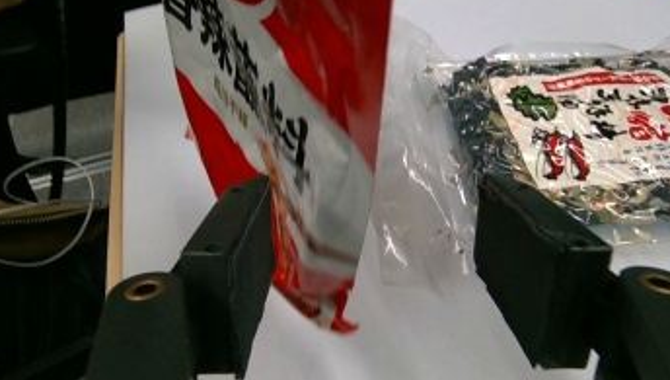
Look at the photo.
Input: Based on this photo, what's the distance between the spot at pixel (476,355) and the spot at pixel (158,112)? Give it in millimetres. Roughly is fine. Just the number.
Output: 277
Input: Tell me if the spot at pixel (567,168) is farther away than the spot at pixel (443,73).
Output: No.
Input: At what distance from the camera does the spot at pixel (41,310) appear? Give it in millimetres. Roughly is fine. Just the number.
Output: 274
Input: How far is it from the spot at pixel (443,73) over to the spot at pixel (69,334)? Give it in millimetres. Roughly is fine. Just the number.
Output: 302
Input: Would the spot at pixel (476,355) be more than 370 millimeters from the camera in this shot?
Output: No.
Input: Is the distance from the camera to the spot at pixel (69,334) smaller than the distance from the camera to the spot at pixel (158,112)?
Output: Yes.
Input: how about the spot at pixel (435,199), is it farther than 400 millimeters from the camera
Output: No.
